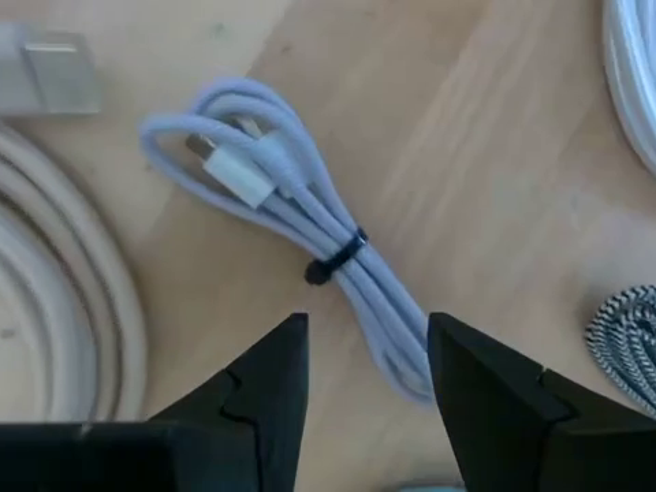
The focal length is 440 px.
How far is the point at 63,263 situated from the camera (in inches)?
4.48

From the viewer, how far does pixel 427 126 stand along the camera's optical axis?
0.133m

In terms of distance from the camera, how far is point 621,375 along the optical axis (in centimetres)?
15.4

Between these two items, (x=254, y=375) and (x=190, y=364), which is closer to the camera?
(x=254, y=375)

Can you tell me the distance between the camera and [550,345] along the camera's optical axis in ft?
0.500

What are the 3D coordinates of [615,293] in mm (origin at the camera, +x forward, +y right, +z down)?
(155, 101, 17)

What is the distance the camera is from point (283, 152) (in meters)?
0.111

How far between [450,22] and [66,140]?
11.1cm

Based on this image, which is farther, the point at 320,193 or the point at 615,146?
the point at 615,146

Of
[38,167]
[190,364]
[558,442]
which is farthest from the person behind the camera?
[190,364]

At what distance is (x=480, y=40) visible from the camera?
0.132 meters

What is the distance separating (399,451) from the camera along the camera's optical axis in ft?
0.479

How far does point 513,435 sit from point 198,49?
0.114 metres

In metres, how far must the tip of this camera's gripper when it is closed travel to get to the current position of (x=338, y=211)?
0.031

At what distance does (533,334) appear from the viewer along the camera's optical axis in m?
0.150

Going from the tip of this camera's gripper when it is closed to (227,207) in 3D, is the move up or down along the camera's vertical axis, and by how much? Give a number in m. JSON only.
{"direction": "up", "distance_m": 0.031}

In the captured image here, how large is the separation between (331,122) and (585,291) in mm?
105

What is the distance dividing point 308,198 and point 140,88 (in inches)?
2.08

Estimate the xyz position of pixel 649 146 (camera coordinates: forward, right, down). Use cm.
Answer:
(13.9, 10.1, -3.1)

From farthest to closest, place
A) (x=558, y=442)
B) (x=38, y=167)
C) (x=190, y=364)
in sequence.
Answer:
(x=190, y=364), (x=38, y=167), (x=558, y=442)

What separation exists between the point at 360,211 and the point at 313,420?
0.067 meters

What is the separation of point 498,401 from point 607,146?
115 mm

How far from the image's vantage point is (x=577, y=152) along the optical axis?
144mm

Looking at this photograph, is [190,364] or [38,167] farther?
[190,364]

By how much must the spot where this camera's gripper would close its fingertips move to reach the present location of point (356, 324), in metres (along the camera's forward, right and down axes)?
(0.027, -0.001, 0.004)

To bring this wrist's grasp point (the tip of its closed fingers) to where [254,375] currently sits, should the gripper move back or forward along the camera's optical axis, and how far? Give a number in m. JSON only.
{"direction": "back", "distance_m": 0.037}

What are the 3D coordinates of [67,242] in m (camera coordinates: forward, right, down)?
(0.112, -0.066, -0.001)
